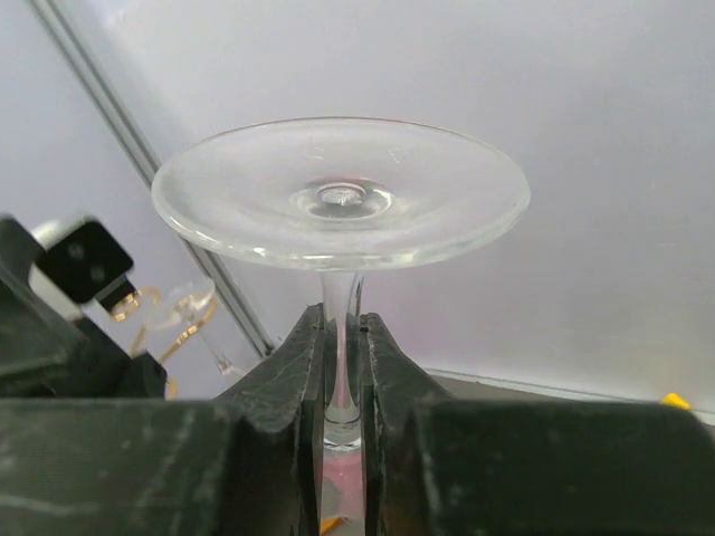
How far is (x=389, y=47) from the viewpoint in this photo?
1.535 feet

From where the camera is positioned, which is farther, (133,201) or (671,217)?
(133,201)

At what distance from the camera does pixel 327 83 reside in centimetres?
52.8

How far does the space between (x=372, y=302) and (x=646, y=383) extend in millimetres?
361

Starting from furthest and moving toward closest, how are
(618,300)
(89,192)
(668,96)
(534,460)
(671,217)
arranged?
(89,192)
(618,300)
(671,217)
(668,96)
(534,460)

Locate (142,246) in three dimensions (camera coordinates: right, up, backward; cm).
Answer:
(-34.3, 3.5, -76.5)

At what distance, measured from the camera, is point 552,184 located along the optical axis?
18.51 inches

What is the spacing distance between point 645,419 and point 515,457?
0.010m

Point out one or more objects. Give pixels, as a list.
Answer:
- stem (339, 357)

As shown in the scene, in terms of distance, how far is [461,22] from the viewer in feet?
1.384

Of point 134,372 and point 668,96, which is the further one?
point 668,96

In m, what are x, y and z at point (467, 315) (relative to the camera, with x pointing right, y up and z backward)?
(0.145, -0.062, -0.636)

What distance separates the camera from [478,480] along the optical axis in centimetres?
3.1

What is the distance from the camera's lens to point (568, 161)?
1.472 ft

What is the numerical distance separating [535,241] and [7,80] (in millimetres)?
680

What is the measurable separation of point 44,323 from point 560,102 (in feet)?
1.368

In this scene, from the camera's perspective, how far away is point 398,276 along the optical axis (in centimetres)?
66.1

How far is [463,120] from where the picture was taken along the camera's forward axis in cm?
47.6
